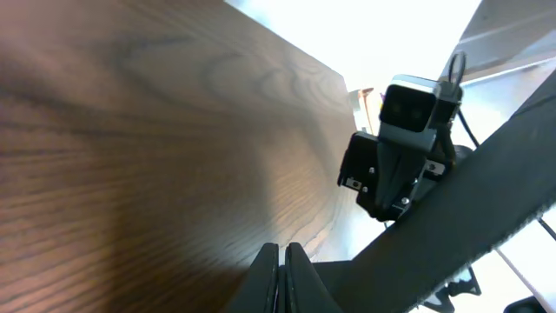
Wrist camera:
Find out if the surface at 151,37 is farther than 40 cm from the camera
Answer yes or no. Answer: No
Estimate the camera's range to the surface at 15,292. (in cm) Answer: 11.9 cm
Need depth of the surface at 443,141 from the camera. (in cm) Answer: 28.7 cm
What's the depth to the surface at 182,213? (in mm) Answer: 209 mm
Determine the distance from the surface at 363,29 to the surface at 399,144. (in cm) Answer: 44.8 cm
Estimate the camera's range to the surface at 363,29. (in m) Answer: 0.618 m
